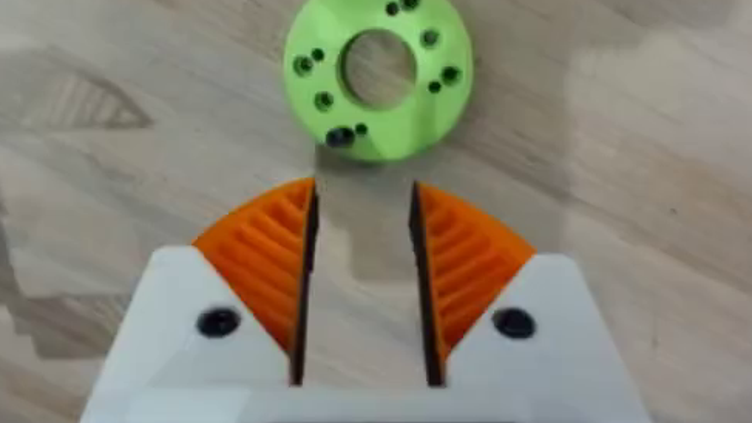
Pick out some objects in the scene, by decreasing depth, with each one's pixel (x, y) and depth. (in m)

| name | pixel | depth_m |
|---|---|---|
| black plastic part | [340, 136] | 0.278 |
| black plastic part | [216, 321] | 0.114 |

